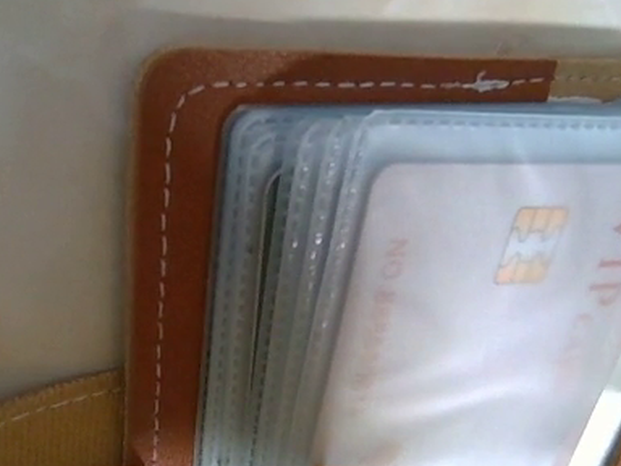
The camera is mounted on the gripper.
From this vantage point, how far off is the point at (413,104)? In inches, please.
3.1 inches or so.
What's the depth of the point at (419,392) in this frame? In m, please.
0.090 metres.
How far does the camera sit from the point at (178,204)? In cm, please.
Close to 7.1 centimetres.
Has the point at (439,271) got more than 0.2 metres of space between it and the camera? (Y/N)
N
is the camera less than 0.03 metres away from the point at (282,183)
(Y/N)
N
